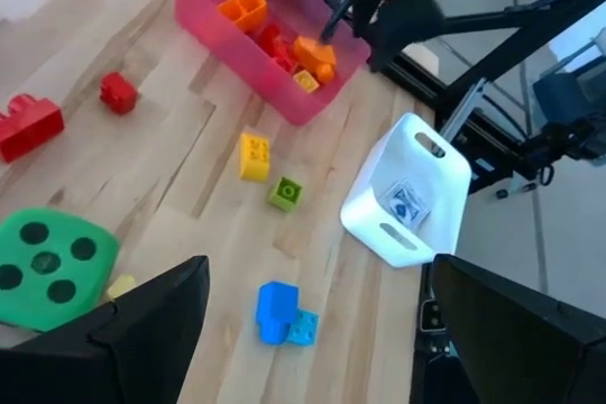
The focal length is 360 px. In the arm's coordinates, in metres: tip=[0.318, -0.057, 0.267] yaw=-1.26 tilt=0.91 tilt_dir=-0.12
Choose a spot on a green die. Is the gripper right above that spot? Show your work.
Green die: at (43, 264)
Where the gripper would land: (160, 343)
Offset right in the image ≈ -0.098 m
Offset up in the image ≈ 0.041 m
Image right, in the arm's axes = (cos(yaw), sin(yaw)) = (cos(-1.26), sin(-1.26)) = (0.306, -0.952)
Image up, in the arm's axes = (-sin(yaw), cos(yaw)) = (0.952, 0.306)
Move = offset right × image right + offset up × image up = -0.098 × (0.306, -0.952) + 0.041 × (0.952, 0.306) = (0.009, 0.106) m
Goal = tip + move = (0.318, -0.057) + (0.009, 0.106) = (0.327, 0.049) m
Length of the move = √(0.009² + 0.106²) = 0.106 m
Lined up (within 0.02 m)? 0.106 ≥ 0.02, so no
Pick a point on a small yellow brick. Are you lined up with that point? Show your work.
Small yellow brick: at (122, 281)
Where the gripper would land: (160, 343)
Offset right in the image ≈ -0.043 m
Offset up in the image ≈ 0.046 m
Image right, in the arm's axes = (cos(yaw), sin(yaw)) = (cos(-1.26), sin(-1.26)) = (0.306, -0.952)
Image up, in the arm's axes = (-sin(yaw), cos(yaw)) = (0.952, 0.306)
Move = offset right × image right + offset up × image up = -0.043 × (0.306, -0.952) + 0.046 × (0.952, 0.306) = (0.031, 0.055) m
Goal = tip + move = (0.318, -0.057) + (0.031, 0.055) = (0.349, -0.002) m
Length of the move = √(0.031² + 0.055²) = 0.063 m
Lined up (within 0.02 m)? 0.063 ≥ 0.02, so no
